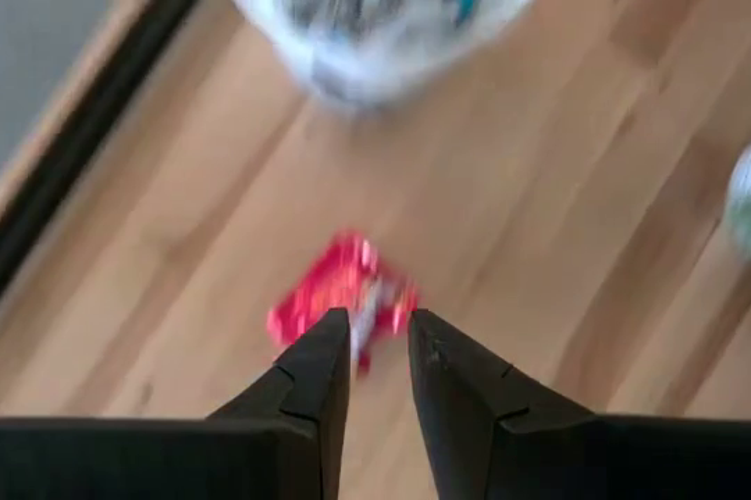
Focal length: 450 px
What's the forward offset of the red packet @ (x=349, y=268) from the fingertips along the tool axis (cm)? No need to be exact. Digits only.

16

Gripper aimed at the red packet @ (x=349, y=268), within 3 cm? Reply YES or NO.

NO.

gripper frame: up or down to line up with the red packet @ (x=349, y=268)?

down

